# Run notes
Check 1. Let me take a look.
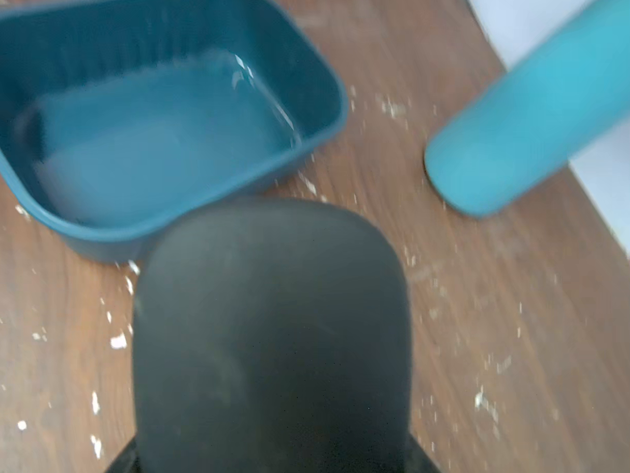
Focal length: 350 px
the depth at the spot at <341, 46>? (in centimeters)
44
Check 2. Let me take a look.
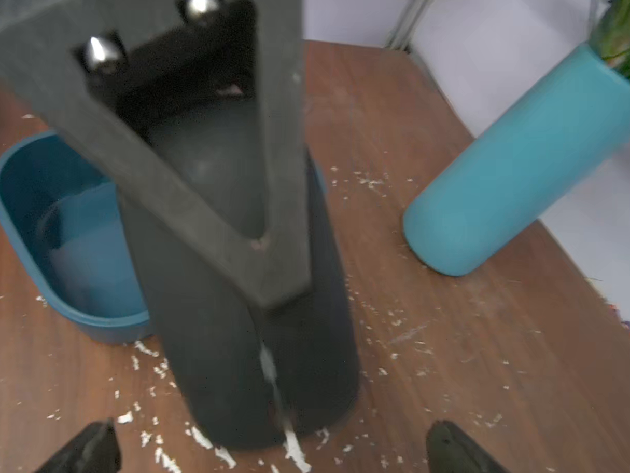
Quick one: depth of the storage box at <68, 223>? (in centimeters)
27
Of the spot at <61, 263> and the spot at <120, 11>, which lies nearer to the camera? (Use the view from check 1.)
spot at <61, 263>
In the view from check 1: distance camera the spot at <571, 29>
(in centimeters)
30
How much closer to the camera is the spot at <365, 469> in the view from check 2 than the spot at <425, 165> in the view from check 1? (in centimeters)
13
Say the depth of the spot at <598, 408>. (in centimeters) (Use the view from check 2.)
42
